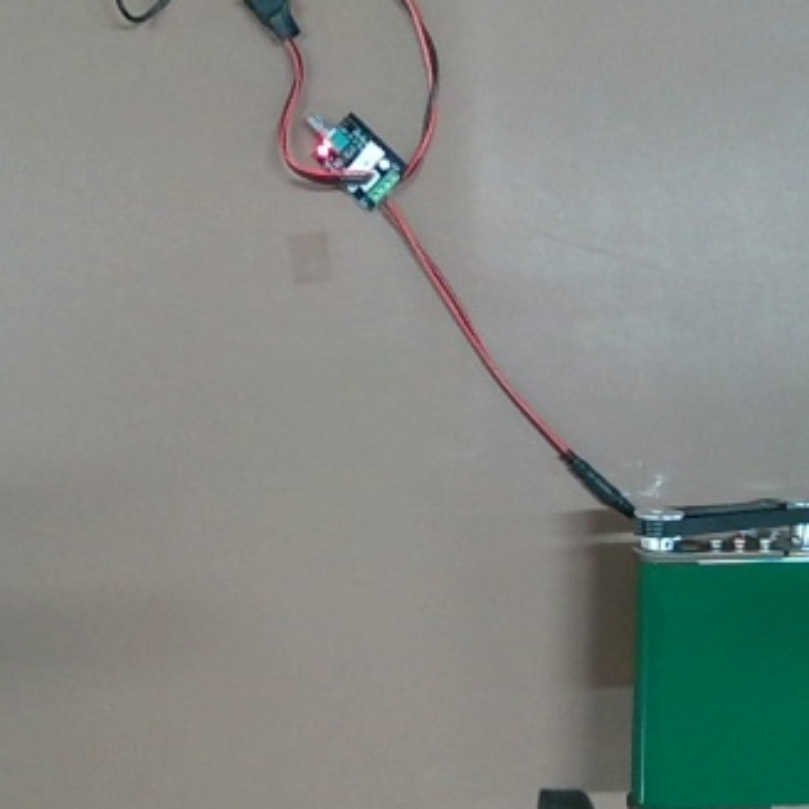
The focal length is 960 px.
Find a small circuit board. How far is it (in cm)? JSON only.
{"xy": [349, 149], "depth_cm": 56.4}
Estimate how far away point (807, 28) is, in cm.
57.2
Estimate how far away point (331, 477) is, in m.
0.600
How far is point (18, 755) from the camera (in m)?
0.618
